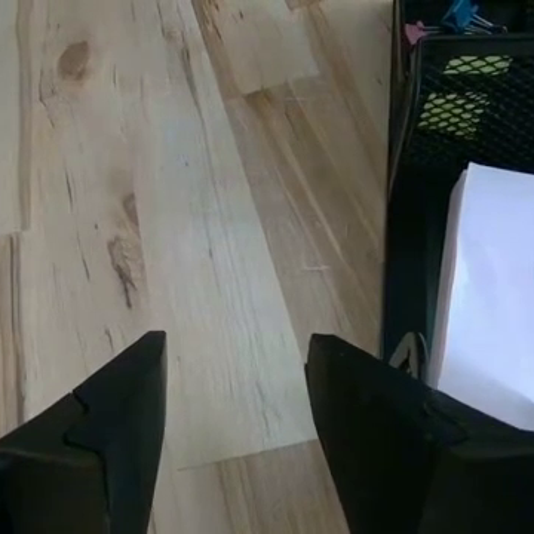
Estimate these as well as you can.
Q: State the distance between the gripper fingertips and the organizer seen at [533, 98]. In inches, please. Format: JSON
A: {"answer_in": 4.2}
